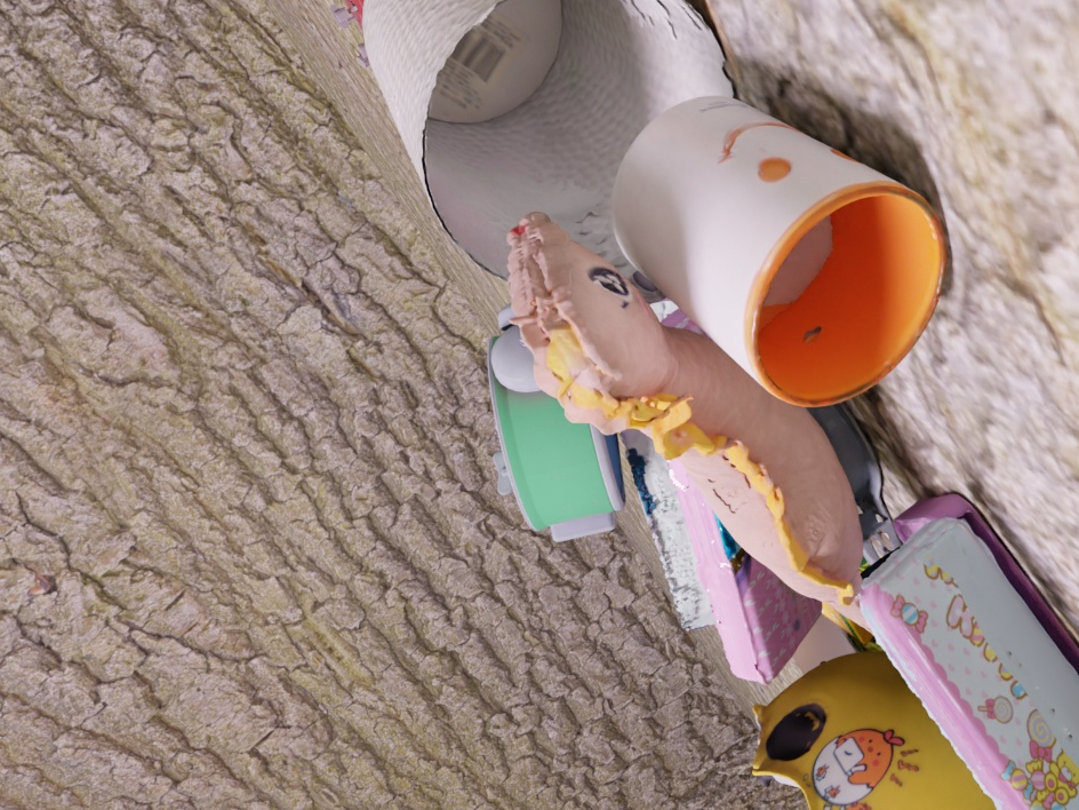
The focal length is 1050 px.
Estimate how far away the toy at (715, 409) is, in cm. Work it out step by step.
Edges: (522, 219), (865, 625)
Real span ≈ 22.8 cm
Span in pixels = sqrt((865 - 522)^2 + (625 - 219)^2) = 531 px
Distance from the camera = focal length * real span / span in pixels = 1050 * 22.8 / 531 = 45.1 cm
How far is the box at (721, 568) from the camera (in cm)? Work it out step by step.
Edges: (621, 435), (816, 625)
Real span ≈ 16.4 cm
Span in pixels = sqrt((816 - 621)^2 + (625 - 435)^2) = 272 px
Distance from the camera = focal length * real span / span in pixels = 1050 * 16.4 / 272 = 63.3 cm
